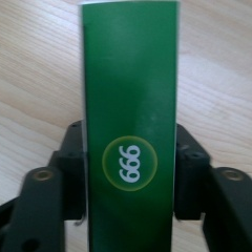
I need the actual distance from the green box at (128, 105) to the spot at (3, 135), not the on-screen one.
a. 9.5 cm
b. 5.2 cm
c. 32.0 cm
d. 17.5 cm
d
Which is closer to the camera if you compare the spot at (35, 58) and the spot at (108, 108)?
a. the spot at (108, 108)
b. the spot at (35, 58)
a
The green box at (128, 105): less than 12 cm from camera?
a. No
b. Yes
b
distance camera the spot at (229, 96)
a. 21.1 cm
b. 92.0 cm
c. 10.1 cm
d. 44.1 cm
a
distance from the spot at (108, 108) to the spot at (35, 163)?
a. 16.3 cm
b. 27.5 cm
a
